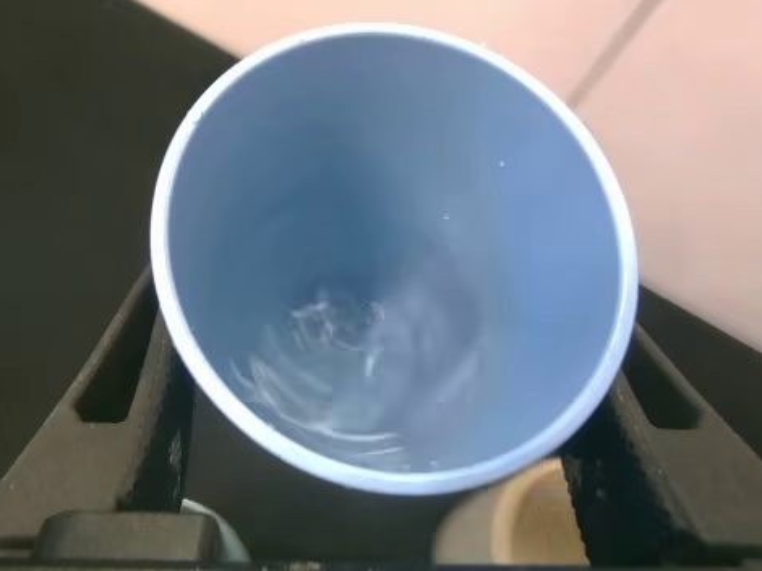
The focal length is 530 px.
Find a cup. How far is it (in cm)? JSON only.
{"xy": [389, 198], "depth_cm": 12.6}
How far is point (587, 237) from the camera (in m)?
0.09
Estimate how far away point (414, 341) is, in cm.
14.1
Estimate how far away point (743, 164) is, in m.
0.35
